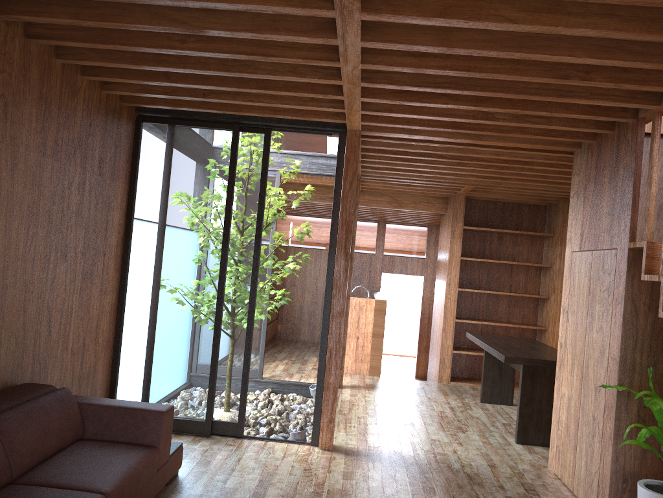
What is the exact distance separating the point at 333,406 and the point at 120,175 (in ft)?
7.28

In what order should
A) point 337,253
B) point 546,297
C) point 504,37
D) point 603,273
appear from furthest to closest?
point 546,297 → point 337,253 → point 603,273 → point 504,37

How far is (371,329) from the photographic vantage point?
23.1 feet

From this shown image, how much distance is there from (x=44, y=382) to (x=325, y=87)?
234 cm

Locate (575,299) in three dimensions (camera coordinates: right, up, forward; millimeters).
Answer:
(1600, -319, 3907)

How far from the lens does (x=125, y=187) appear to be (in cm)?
414

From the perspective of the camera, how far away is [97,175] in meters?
3.70

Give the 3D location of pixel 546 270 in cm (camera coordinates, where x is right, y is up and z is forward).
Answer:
(257, -22, 718)

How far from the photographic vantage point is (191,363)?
4.17 m

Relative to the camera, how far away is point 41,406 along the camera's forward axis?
8.94ft

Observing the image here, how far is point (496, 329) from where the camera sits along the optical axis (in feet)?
24.1

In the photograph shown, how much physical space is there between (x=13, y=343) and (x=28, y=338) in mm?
135

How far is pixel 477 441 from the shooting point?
4644 millimetres

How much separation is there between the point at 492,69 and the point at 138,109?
264 centimetres

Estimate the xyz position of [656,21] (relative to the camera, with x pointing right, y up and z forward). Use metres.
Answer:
(1.19, 0.87, 2.17)

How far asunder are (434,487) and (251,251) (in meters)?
2.03

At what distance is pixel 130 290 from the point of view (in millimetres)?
4202

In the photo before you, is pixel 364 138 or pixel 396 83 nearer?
pixel 396 83

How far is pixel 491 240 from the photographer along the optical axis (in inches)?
290

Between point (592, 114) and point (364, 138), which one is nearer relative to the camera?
point (592, 114)

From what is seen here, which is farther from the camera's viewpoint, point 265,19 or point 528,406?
point 528,406

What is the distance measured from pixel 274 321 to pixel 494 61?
22.8ft

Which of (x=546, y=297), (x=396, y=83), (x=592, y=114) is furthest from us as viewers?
(x=546, y=297)
